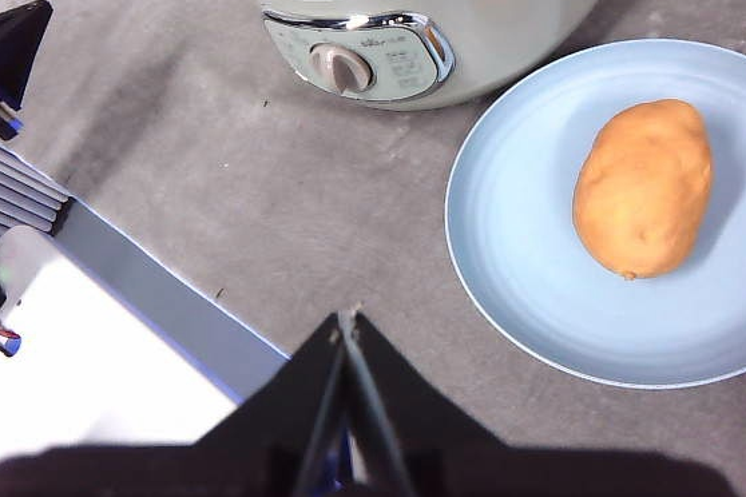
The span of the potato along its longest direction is 3.6 in.
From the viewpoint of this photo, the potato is 11.4 in away.
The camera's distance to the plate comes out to 14.2 in.
